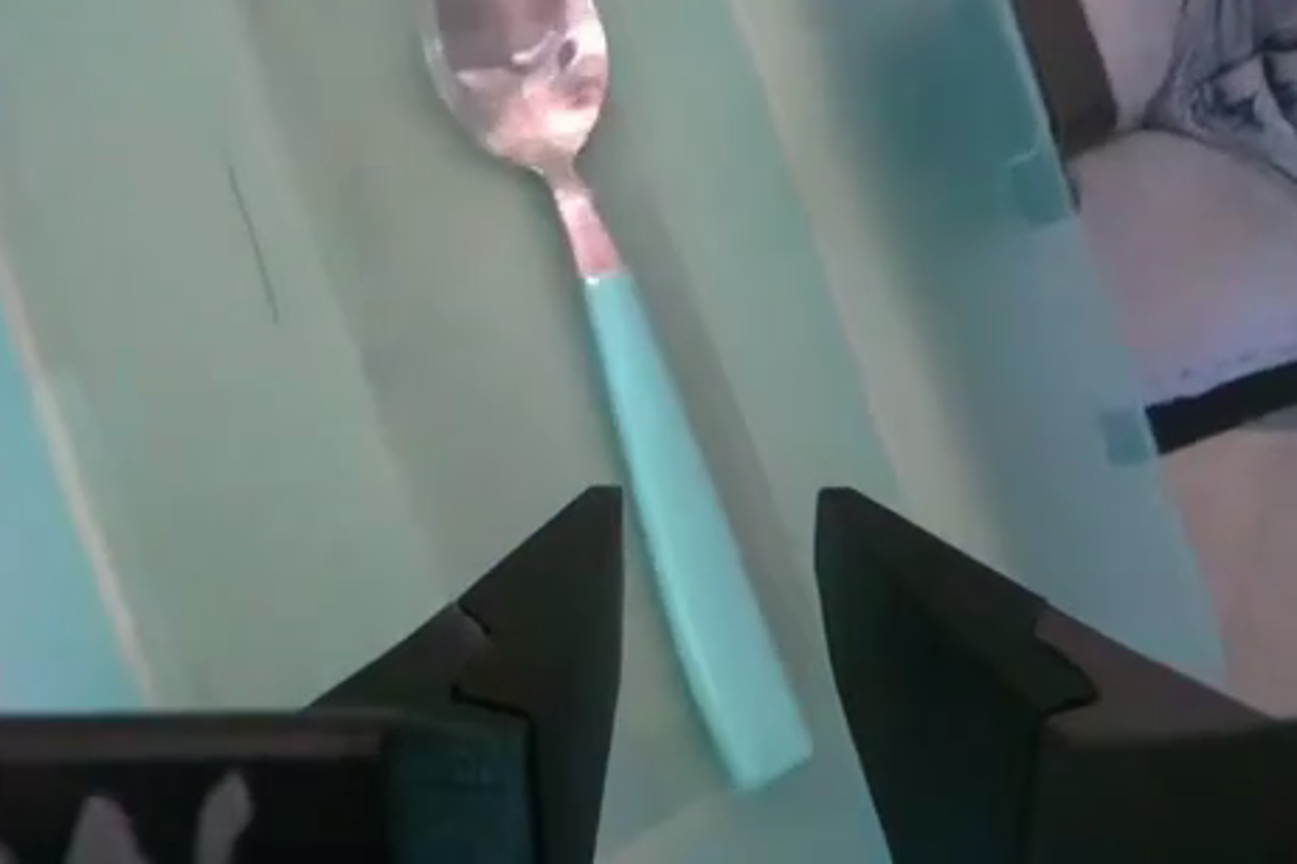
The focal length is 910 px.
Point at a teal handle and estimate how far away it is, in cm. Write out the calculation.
Pixel: (724, 640)
Edge pixels: (585, 283), (774, 774)
Size in pixels = sqrt((774 - 585)^2 + (774 - 283)^2) = 526 px
Actual size ≈ 10.5 cm
Depth = focal length * actual size / size in pixels = 910 * 10.5 / 526 = 18.2 cm
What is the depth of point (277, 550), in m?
0.163
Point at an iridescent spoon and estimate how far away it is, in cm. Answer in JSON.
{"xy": [516, 43], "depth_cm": 17.7}
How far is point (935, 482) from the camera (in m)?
0.216
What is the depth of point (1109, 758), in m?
0.051
